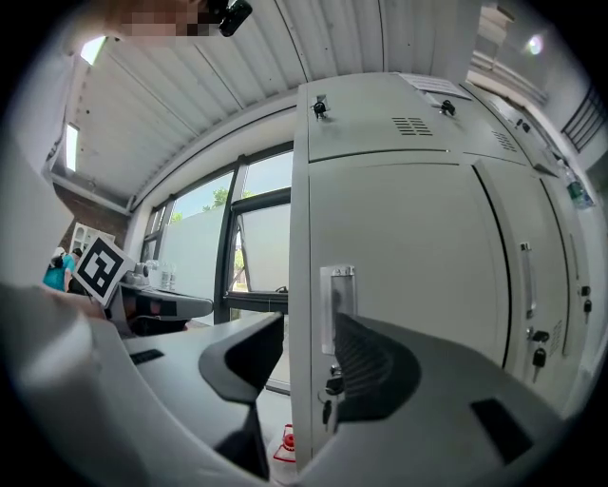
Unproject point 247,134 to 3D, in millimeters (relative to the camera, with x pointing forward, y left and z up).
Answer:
(1187, 594, 1101)

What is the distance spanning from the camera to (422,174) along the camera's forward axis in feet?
0.55

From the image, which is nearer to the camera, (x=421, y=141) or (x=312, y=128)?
(x=421, y=141)

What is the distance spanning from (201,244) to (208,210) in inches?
16.00

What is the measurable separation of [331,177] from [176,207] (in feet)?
8.87

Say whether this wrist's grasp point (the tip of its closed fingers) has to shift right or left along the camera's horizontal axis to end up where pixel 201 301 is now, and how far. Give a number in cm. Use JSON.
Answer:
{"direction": "left", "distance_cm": 13.7}

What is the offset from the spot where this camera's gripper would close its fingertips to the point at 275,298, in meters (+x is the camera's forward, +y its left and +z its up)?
(0.828, 0.206, -0.319)

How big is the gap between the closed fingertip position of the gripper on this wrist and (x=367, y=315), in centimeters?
9.3

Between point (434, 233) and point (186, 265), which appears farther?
point (186, 265)

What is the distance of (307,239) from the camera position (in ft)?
0.64

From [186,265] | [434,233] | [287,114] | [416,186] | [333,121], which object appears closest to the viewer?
[434,233]

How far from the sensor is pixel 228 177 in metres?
1.50

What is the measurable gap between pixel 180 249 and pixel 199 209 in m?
0.56

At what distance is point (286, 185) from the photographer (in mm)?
1245

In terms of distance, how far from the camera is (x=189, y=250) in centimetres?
142.3

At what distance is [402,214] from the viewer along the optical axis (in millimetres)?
165

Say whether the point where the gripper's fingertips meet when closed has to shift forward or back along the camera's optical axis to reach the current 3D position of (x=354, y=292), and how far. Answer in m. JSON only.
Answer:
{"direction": "forward", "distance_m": 0.053}

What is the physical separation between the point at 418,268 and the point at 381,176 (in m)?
0.14

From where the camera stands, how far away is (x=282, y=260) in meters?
1.15

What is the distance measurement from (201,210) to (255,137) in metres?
1.06

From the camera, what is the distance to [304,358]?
0.15 m

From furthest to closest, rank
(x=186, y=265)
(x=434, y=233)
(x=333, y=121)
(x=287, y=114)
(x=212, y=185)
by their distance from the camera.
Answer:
1. (x=212, y=185)
2. (x=186, y=265)
3. (x=287, y=114)
4. (x=333, y=121)
5. (x=434, y=233)

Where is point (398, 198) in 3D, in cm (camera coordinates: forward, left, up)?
(17.1, -12.5, 6.2)

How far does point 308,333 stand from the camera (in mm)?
162

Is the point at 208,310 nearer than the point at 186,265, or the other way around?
the point at 208,310

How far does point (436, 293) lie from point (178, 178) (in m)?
2.69

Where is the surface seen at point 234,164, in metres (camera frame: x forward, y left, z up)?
(1.499, 0.870, 0.960)
